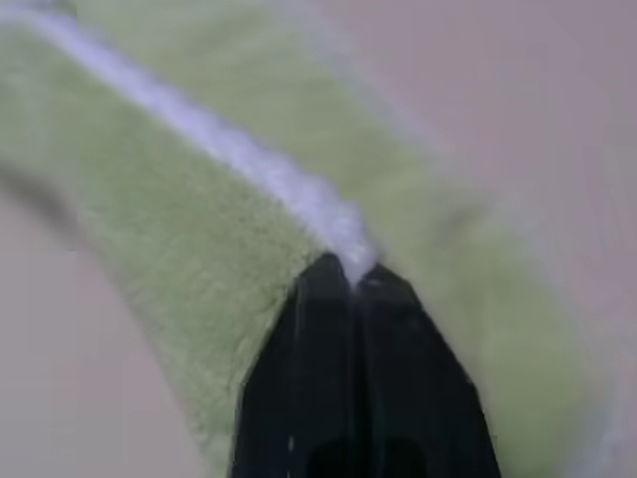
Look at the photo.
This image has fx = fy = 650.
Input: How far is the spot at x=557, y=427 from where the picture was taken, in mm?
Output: 186mm
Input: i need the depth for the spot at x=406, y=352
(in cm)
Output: 9.4cm
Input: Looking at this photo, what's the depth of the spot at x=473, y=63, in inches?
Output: 10.4in
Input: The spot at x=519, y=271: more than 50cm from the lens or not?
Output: nope
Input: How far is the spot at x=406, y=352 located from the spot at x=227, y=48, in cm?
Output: 18.4cm
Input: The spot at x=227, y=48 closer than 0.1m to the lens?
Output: nope
